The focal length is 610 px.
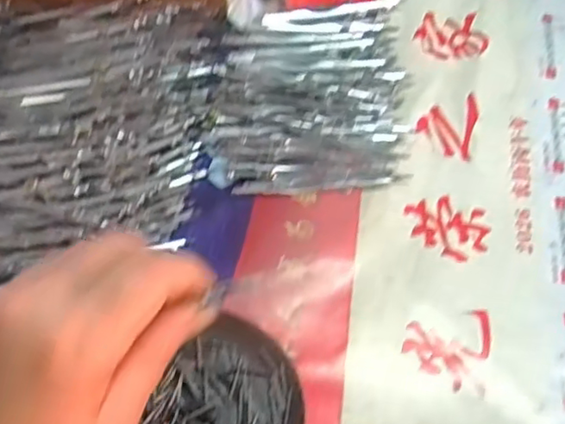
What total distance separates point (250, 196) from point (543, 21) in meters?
0.27

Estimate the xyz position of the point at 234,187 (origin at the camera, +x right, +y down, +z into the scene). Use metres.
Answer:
(-0.032, -0.016, 0.408)

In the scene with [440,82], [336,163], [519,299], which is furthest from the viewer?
[440,82]

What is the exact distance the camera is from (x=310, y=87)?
1.379 feet

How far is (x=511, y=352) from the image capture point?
35.0cm

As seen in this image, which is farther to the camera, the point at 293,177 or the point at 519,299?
the point at 293,177

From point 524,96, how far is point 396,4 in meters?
0.12

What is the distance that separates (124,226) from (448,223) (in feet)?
0.68

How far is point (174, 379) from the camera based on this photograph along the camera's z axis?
1.100 feet

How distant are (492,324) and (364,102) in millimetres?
169

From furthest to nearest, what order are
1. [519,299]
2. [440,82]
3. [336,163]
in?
[440,82]
[336,163]
[519,299]

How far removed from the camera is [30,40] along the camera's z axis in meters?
0.45

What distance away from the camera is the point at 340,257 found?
1.249ft

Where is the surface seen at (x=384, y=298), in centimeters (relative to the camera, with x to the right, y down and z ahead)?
(6.2, 5.3, 36.8)

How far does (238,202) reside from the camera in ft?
1.32

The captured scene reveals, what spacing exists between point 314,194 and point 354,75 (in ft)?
0.30

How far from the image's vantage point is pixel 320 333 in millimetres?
358

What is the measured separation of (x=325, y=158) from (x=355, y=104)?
0.145 ft

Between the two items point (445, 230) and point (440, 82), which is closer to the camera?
point (445, 230)

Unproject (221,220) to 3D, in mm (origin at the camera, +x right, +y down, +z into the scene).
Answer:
(-39, 6, 395)

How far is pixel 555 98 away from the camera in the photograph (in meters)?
0.45

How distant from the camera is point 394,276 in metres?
0.38
